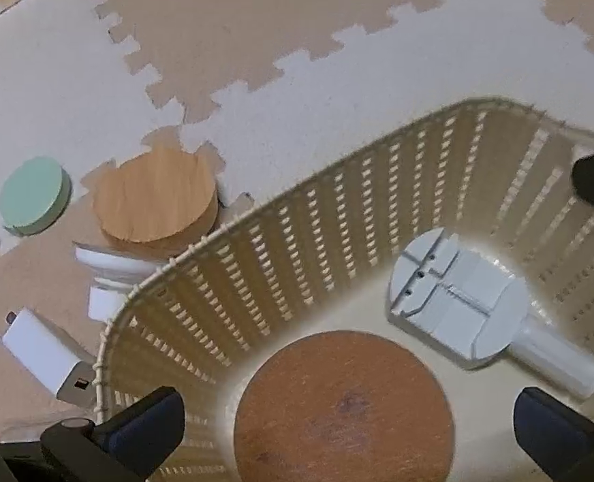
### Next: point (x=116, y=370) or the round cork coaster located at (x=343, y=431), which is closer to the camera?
point (x=116, y=370)

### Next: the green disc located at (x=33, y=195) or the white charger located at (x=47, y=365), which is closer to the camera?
white charger

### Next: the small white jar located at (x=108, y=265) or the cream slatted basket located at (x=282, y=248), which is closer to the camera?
cream slatted basket

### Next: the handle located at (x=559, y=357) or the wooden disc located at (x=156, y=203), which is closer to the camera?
handle

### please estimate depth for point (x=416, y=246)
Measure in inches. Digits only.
9.0

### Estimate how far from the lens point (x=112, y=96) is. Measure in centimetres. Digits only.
33.7

